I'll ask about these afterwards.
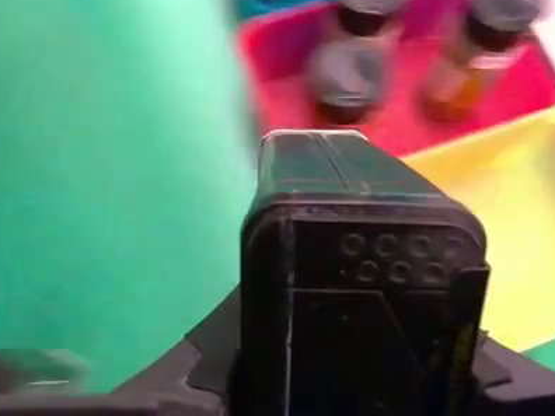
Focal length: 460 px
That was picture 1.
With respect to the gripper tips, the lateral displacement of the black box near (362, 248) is 0.1 cm to the right.
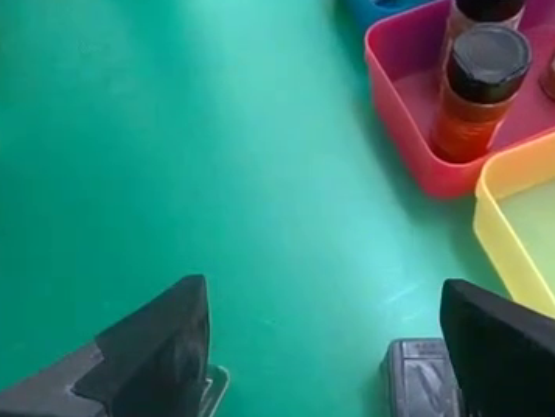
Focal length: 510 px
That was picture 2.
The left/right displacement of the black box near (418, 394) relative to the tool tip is 5.5 cm to the right.
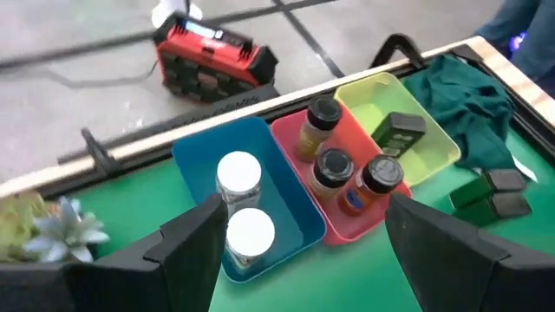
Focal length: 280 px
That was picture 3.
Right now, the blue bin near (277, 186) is 31.1 cm from the gripper tips.
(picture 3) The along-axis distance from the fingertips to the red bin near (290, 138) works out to 32.2 cm.
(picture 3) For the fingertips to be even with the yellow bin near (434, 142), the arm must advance 34.2 cm.
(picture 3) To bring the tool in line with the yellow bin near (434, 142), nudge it right.
